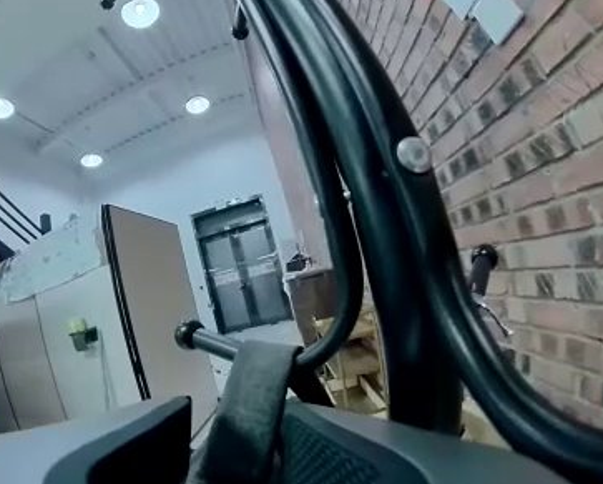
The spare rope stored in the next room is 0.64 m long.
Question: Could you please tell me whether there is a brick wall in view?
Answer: Yes, there is a brick wall.

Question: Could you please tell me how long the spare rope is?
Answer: 0.64 m

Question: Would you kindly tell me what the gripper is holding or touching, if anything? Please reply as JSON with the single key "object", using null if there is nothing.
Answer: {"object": "dark strap"}

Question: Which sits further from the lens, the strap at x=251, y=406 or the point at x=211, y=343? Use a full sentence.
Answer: Comparing how far the point at x=211, y=343 and the strap at x=251, y=406 are from the camera, the farther is the point at x=211, y=343.

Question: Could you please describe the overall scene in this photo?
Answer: This is an indoor space with a high ceiling, round lights, a brick wall on the right and dark double doors in the background. Thick black curved tubes rise through the middle of the view, with a dark strap looped over a bar near the gripper. Pale partition panels stand on the left.

